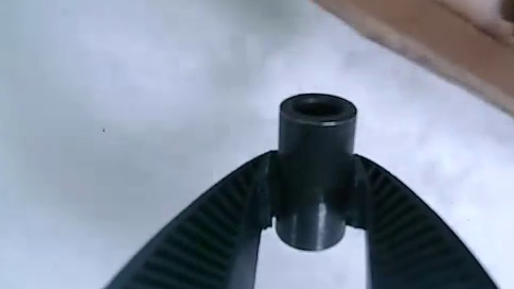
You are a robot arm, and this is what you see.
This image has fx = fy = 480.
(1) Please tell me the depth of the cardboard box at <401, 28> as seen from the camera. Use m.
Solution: Close to 0.108 m.
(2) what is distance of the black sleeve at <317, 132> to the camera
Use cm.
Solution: 11.4 cm.
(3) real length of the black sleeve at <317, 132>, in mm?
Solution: close to 41 mm
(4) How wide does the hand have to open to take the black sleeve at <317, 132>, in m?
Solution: Around 0.019 m across.
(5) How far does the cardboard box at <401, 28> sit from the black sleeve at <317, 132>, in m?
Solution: About 0.031 m apart.
